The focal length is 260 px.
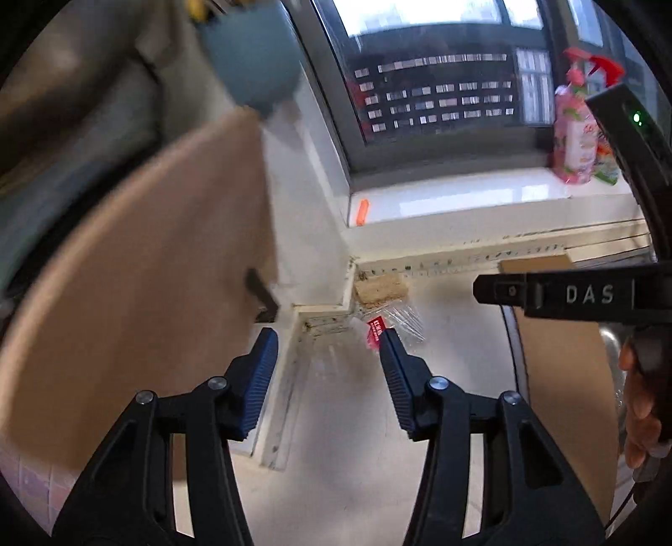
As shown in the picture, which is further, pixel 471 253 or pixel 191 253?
pixel 471 253

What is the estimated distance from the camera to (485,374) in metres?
0.268

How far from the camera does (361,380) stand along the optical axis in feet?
1.070

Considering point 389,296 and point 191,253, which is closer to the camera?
point 191,253

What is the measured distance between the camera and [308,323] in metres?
0.414

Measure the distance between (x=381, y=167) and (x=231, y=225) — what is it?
0.362 m

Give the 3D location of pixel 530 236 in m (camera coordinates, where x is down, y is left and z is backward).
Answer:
(-0.052, -0.352, -0.353)

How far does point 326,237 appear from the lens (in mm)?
387

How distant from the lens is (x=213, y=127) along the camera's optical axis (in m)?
0.179

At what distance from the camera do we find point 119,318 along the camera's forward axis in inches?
4.28

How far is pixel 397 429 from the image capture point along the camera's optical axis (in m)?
0.262

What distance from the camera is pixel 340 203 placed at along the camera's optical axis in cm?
43.5

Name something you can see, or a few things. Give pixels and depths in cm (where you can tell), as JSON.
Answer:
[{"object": "pink soap bottle", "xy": [573, 139]}, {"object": "white sill", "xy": [483, 202], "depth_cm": 34.7}, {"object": "big window", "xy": [441, 84]}]

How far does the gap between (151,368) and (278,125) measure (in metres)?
0.283

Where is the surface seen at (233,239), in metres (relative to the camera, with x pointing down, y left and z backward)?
(-0.024, 0.090, -0.228)

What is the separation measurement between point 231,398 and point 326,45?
520 mm

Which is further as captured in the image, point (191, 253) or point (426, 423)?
point (191, 253)

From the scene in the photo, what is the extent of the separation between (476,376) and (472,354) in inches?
1.29
